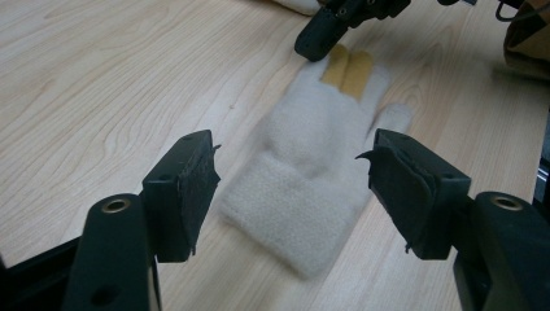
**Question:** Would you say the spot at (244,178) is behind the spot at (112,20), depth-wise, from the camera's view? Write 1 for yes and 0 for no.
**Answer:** 0

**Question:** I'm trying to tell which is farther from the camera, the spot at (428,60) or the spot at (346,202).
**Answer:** the spot at (428,60)

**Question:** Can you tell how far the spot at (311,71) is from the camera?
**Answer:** 23.7 centimetres

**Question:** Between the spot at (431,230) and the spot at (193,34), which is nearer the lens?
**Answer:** the spot at (431,230)

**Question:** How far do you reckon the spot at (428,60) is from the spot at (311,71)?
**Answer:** 13.3 centimetres

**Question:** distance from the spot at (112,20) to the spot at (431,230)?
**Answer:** 29.4 centimetres

